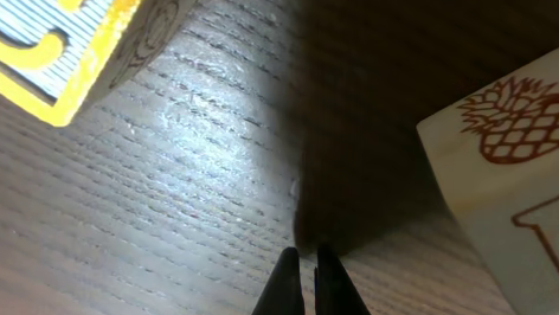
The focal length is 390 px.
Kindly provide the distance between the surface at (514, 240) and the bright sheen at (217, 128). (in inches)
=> 2.4in
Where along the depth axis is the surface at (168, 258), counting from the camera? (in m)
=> 0.109m
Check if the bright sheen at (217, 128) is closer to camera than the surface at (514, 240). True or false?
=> false
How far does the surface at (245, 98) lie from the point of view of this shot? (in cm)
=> 8.1cm
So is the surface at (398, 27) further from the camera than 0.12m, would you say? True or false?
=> false
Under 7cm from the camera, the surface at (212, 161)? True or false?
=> false
